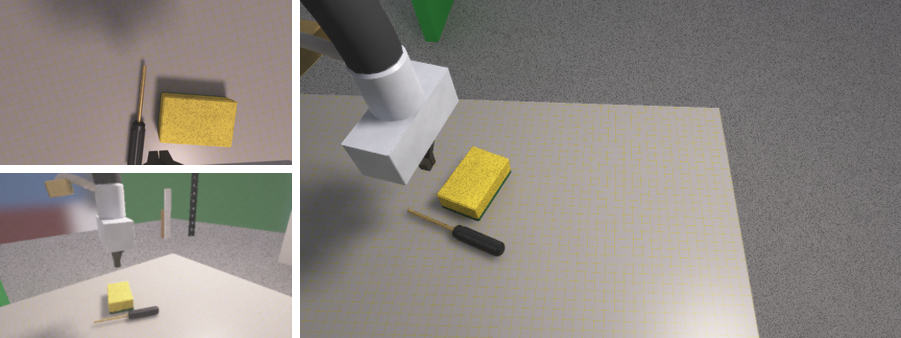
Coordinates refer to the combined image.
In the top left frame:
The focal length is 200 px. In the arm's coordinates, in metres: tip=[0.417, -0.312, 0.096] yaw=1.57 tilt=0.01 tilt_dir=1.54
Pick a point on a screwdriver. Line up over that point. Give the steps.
Screwdriver: pixel (137, 130)
Spot straight below the gripper: (149, 112)
Error right in the picture ≈ -0.020 m
Error up in the picture ≈ -0.020 m
Picture right, in the arm's axes = (cos(yaw), sin(yaw)) = (cos(1.57), sin(1.57)) = (0.001, 1.000)
Picture up, in the arm's axes = (-sin(yaw), cos(yaw)) = (-1.000, 0.001)
Move = error right · picture right + error up · picture up = -0.020 · (0.001, 1.000) + (-0.020) · (-1.000, 0.001) = (0.020, -0.020) m
Target = tip + move = (0.417, -0.312) + (0.020, -0.020) = (0.437, -0.332) m
Length of the move = √(0.020² + (-0.020)²) = 0.028 m
Lined up before moving (within 0.02 m)? 0.028 ≥ 0.02, so no
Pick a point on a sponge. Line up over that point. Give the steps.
Sponge: pixel (196, 119)
Spot straight below the gripper: (149, 112)
Error right in the picture ≈ 0.060 m
Error up in the picture ≈ -0.004 m
Picture right, in the arm's axes = (cos(yaw), sin(yaw)) = (cos(1.57), sin(1.57)) = (0.001, 1.000)
Picture up, in the arm's axes = (-sin(yaw), cos(yaw)) = (-1.000, 0.001)
Move = error right · picture right + error up · picture up = 0.060 · (0.001, 1.000) + (-0.004) · (-1.000, 0.001) = (0.004, 0.060) m
Target = tip + move = (0.417, -0.312) + (0.004, 0.060) = (0.421, -0.252) m
Length of the move = √(0.004² + 0.060²) = 0.060 m
Lined up before moving (within 0.02 m)? 0.060 ≥ 0.02, so no
